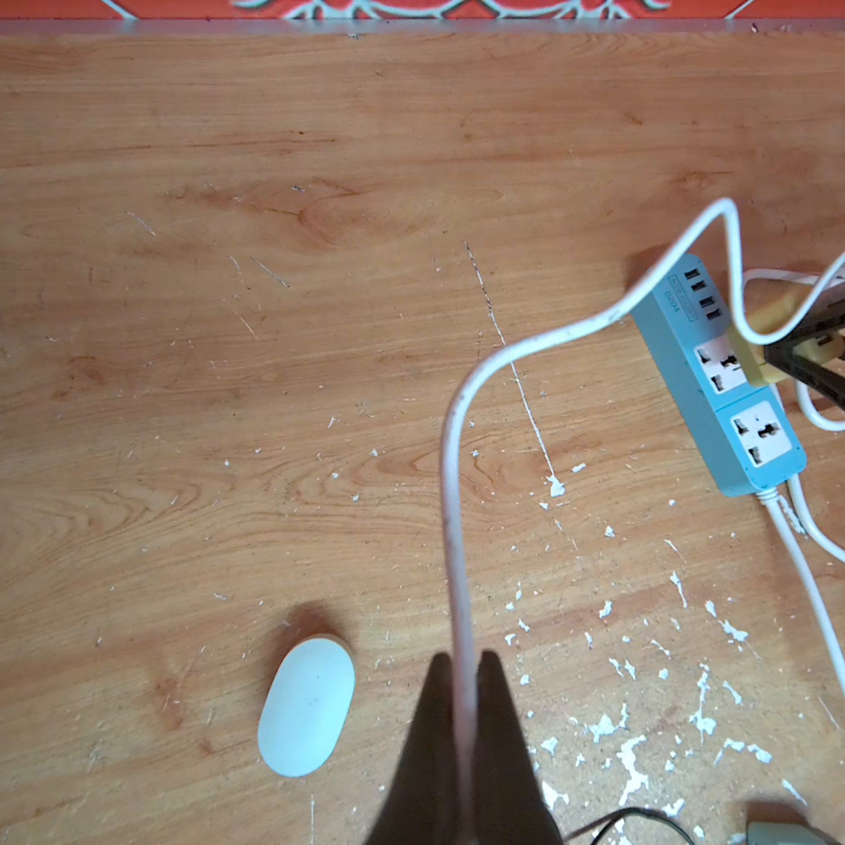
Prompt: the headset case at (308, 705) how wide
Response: around 4.1 cm

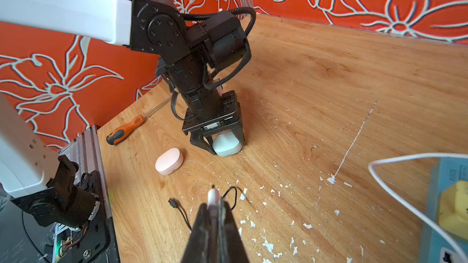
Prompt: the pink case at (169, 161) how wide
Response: around 4.3 cm

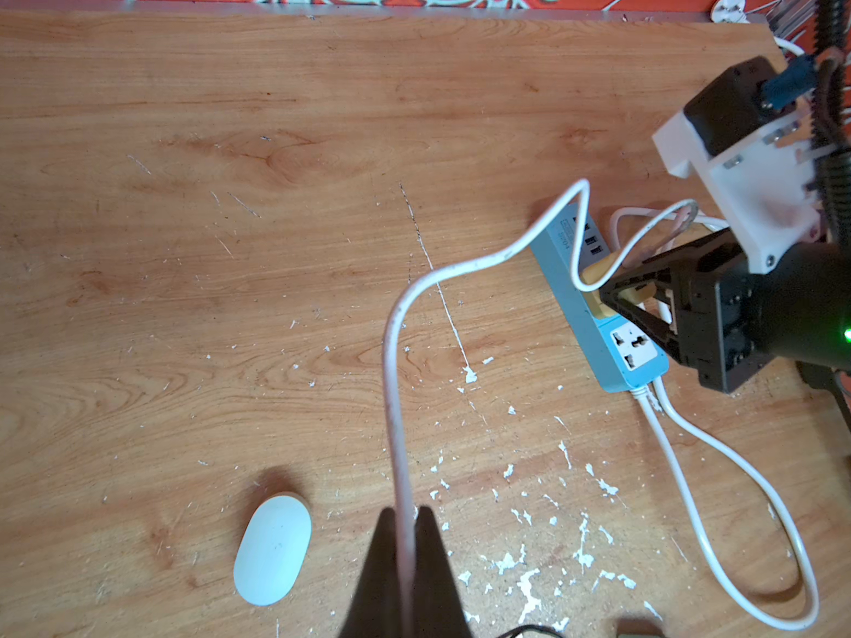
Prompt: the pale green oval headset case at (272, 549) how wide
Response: around 4.1 cm

